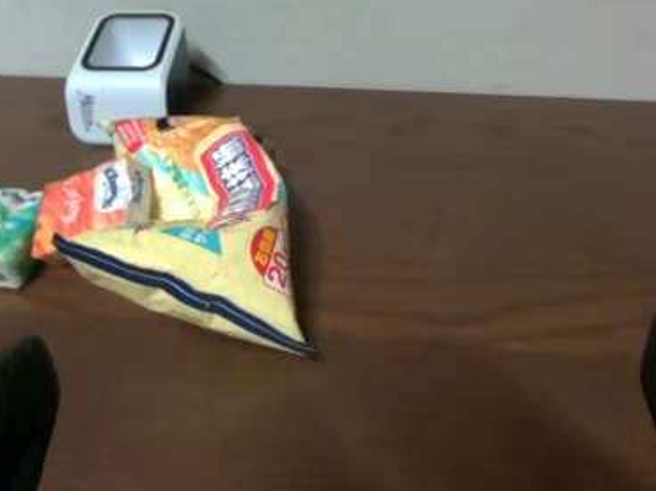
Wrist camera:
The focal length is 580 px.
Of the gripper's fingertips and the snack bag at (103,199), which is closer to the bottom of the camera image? The gripper's fingertips.
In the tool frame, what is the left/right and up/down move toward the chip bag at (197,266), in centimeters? Left: 6.8 cm, down: 8.7 cm.
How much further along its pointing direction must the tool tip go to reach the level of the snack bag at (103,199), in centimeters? 23.6 cm.
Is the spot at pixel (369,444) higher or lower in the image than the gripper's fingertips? Lower.
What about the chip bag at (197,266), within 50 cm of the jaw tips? Yes.
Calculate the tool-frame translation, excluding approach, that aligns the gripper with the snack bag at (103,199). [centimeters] Left: 14.3 cm, down: 9.0 cm.
